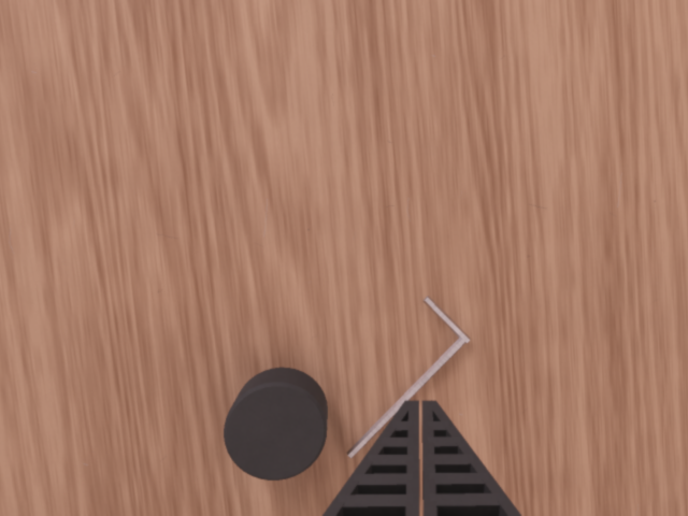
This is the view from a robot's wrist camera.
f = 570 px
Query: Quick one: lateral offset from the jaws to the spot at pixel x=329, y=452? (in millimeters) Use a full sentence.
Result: The side offset from the fingertips to the spot at pixel x=329, y=452 works out to 40 mm left.
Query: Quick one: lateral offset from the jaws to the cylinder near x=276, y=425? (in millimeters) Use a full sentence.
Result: The side offset from the fingertips to the cylinder near x=276, y=425 works out to 55 mm left.
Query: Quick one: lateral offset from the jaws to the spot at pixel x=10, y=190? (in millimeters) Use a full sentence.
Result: The side offset from the fingertips to the spot at pixel x=10, y=190 works out to 159 mm left.
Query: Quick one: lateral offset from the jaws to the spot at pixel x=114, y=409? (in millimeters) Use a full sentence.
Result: The side offset from the fingertips to the spot at pixel x=114, y=409 works out to 125 mm left.
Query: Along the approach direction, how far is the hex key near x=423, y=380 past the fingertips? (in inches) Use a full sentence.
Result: Along the tool axis, the hex key near x=423, y=380 sits beyond the tool tip by 3.1 in.
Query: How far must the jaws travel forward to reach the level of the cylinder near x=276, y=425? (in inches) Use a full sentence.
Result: Counting only the direction the gripper points, the cylinder near x=276, y=425 is ahead of the jaw tips by 1.9 in.
